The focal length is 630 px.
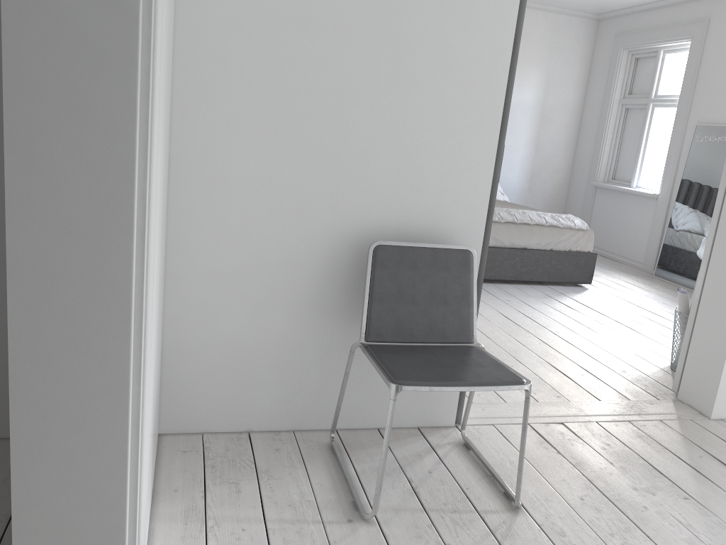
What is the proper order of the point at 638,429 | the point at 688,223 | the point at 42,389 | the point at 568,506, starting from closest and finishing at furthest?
1. the point at 42,389
2. the point at 568,506
3. the point at 638,429
4. the point at 688,223

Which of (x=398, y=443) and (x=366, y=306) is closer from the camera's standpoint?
(x=366, y=306)

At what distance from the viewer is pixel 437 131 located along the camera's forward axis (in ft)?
7.63

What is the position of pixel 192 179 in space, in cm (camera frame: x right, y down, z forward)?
(-58, -31, 215)

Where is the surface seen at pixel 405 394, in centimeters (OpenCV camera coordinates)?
(17, 51, 257)

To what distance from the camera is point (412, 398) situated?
2.58 m

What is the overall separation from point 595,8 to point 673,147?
2059 mm

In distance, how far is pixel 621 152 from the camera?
293 inches

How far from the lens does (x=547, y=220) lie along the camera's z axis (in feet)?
17.7

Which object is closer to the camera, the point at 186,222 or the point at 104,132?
the point at 104,132

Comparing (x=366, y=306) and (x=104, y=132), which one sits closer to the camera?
(x=104, y=132)

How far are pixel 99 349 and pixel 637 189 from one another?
6.78 m

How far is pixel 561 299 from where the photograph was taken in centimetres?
506

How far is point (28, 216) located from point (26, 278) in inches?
4.4

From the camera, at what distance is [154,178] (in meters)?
1.27

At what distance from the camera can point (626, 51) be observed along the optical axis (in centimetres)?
725

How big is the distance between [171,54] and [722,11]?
586cm

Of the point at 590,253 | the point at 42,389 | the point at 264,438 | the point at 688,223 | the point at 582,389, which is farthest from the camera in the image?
the point at 688,223

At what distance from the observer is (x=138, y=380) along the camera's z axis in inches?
48.8

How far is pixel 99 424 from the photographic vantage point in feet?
4.02

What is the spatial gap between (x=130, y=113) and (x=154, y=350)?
0.78 metres

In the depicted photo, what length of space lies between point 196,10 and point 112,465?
4.74 feet

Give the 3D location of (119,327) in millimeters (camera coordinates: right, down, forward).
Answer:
(-461, 108, 1190)
